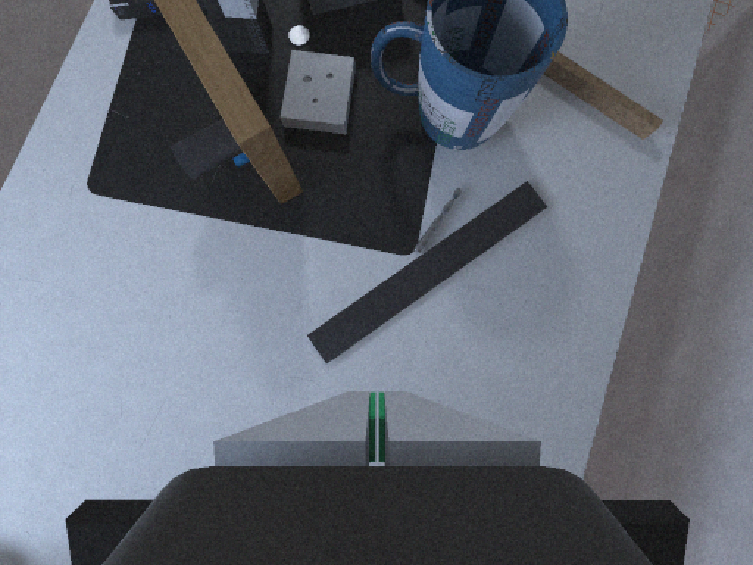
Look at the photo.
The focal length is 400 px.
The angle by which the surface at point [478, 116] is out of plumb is 3 deg.
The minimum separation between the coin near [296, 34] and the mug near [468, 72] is 10 cm.
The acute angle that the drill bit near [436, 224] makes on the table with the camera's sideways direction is 55 deg.
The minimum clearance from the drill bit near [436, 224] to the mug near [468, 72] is 4 cm.
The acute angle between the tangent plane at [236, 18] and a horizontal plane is 90 deg.
